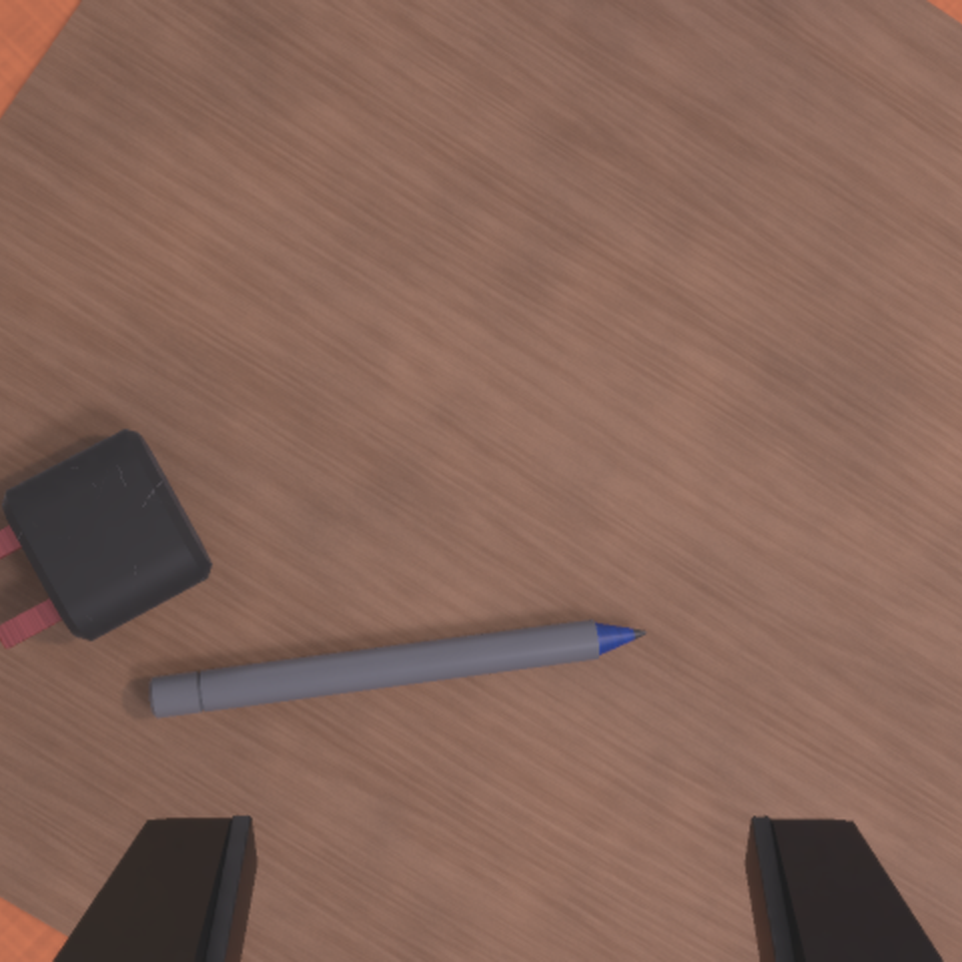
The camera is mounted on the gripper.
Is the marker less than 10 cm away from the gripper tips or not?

no

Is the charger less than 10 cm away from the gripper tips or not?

no

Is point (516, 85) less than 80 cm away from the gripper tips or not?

yes

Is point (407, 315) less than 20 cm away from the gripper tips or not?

no

